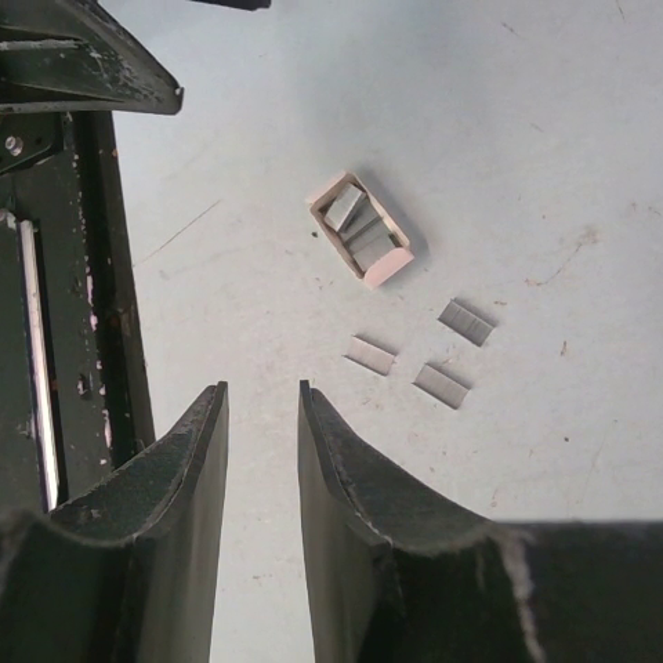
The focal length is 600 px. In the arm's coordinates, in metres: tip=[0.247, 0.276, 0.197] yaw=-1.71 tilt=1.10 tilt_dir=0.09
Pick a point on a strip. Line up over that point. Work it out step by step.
Strip: pixel (435, 383)
Spot straight below the gripper: (404, 412)
Offset right in the picture ≈ 0.017 m
Offset up in the picture ≈ 0.016 m
Picture right, in the arm's axes = (cos(yaw), sin(yaw)) = (cos(-1.71), sin(-1.71)) = (-0.139, -0.990)
Picture up, in the arm's axes = (-sin(yaw), cos(yaw)) = (0.990, -0.139)
Move = offset right × picture right + offset up × picture up = 0.017 × (-0.139, -0.990) + 0.016 × (0.990, -0.139) = (0.013, -0.019) m
Goal = tip + move = (0.247, 0.276) + (0.013, -0.019) = (0.260, 0.257) m
Length of the move = √(0.013² + (-0.019)²) = 0.023 m
Lined up before the move (within 0.02 m)? 0.023 ≥ 0.02, so no
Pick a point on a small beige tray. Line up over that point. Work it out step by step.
Small beige tray: pixel (398, 256)
Spot straight below the gripper: (404, 412)
Offset right in the picture ≈ 0.004 m
Offset up in the picture ≈ 0.082 m
Picture right, in the arm's axes = (cos(yaw), sin(yaw)) = (cos(-1.71), sin(-1.71)) = (-0.139, -0.990)
Picture up, in the arm's axes = (-sin(yaw), cos(yaw)) = (0.990, -0.139)
Move = offset right × picture right + offset up × picture up = 0.004 × (-0.139, -0.990) + 0.082 × (0.990, -0.139) = (0.081, -0.015) m
Goal = tip + move = (0.247, 0.276) + (0.081, -0.015) = (0.328, 0.261) m
Length of the move = √(0.081² + (-0.015)²) = 0.082 m
Lined up before the move (within 0.02 m)? 0.082 ≥ 0.02, so no
